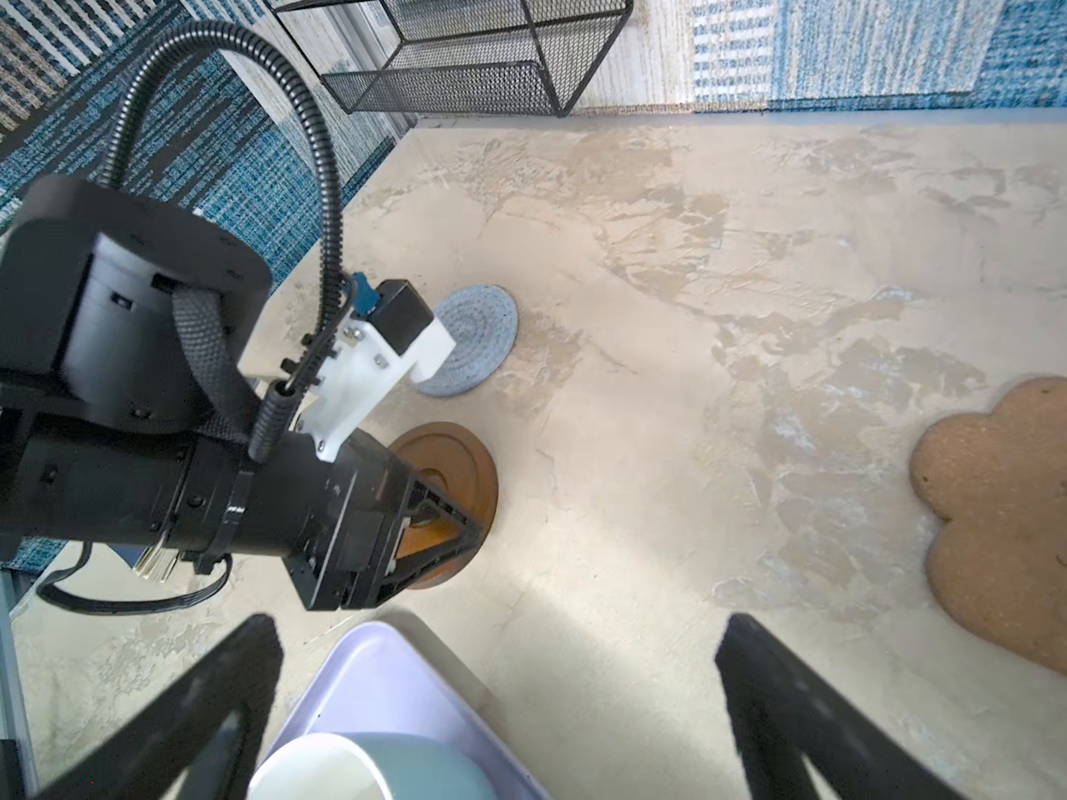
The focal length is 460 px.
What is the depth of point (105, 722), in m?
0.354
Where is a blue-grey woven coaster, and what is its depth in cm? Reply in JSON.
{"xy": [477, 315], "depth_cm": 39.8}
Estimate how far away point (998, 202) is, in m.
0.272
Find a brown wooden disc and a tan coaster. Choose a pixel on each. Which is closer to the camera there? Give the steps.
Brown wooden disc: at (445, 452), depth ~ 33.3 cm
Tan coaster: at (1039, 478), depth ~ 20.2 cm
Compare the depths: 20.2 < 33.3
Closer: tan coaster
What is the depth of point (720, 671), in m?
0.096
